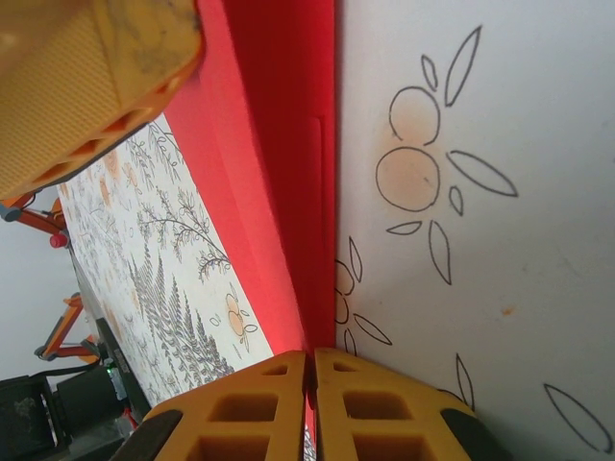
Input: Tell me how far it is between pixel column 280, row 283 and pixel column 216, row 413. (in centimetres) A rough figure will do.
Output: About 3 cm.
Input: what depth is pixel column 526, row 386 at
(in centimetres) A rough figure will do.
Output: Looks like 6 cm.
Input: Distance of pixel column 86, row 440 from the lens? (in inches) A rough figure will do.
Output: 16 in from the camera.
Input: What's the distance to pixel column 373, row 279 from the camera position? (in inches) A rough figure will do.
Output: About 3 in.
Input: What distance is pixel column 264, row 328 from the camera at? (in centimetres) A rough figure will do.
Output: Its depth is about 12 cm.
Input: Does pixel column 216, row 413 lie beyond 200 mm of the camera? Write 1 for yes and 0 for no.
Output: 0
